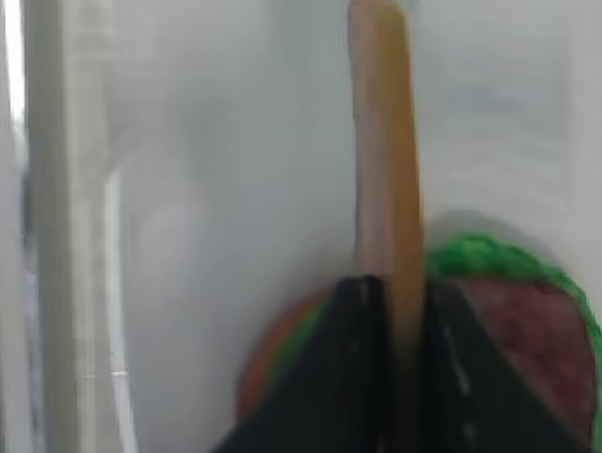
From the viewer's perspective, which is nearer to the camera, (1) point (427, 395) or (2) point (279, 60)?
(1) point (427, 395)

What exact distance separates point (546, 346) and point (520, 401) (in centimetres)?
18.8

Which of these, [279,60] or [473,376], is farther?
[279,60]

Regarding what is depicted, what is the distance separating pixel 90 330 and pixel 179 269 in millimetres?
31

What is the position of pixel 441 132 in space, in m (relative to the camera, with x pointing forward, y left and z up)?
(0.282, -0.046, 0.031)

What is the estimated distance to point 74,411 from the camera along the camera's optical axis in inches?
11.13

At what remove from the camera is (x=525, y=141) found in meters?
0.287

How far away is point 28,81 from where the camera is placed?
0.839ft

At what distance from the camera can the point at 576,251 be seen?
0.994 ft

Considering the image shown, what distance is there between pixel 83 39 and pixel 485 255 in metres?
0.136

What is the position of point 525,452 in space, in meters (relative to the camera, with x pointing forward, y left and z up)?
(0.077, -0.020, -0.020)

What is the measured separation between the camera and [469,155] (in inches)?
11.25

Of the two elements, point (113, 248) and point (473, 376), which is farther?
point (113, 248)

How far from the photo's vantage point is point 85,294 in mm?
273

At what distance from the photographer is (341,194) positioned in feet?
0.924

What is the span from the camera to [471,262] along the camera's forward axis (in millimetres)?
267

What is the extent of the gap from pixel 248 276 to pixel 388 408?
179 mm

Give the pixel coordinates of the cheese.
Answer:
(383, 130)
